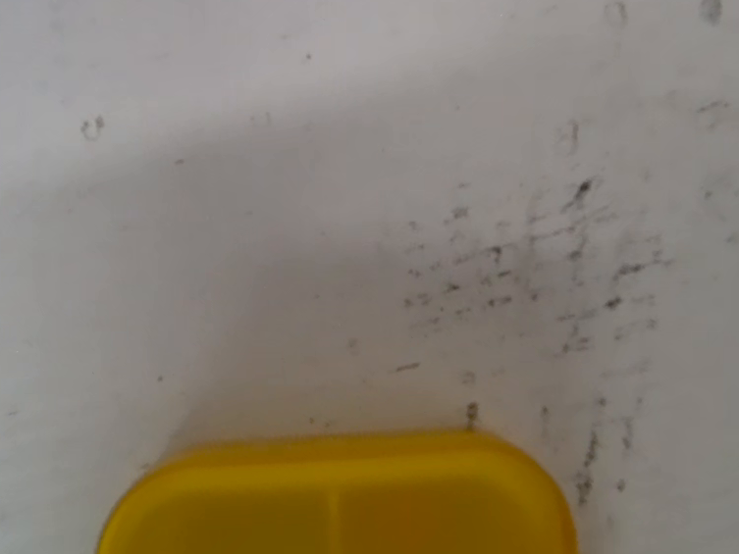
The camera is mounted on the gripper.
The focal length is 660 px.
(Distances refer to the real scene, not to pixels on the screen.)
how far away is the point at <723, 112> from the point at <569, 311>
43 mm.
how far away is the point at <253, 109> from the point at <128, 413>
53 mm.
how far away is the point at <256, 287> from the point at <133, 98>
36 mm.
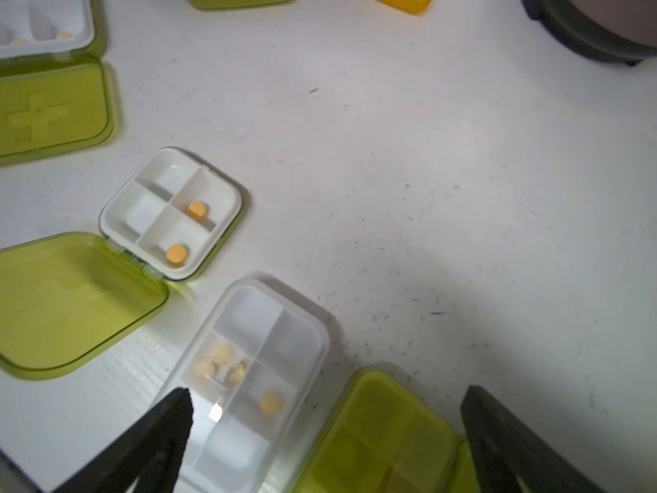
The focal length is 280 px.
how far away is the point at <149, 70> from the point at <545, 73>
355 mm.
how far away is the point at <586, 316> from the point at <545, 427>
84 mm.
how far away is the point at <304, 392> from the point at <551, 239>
218 mm.
